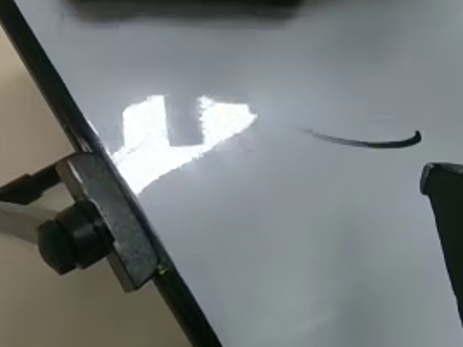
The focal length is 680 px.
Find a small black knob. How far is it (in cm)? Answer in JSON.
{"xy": [75, 240], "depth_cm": 15.0}
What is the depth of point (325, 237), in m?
0.168
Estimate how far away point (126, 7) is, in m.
0.175
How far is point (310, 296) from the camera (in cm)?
16.2
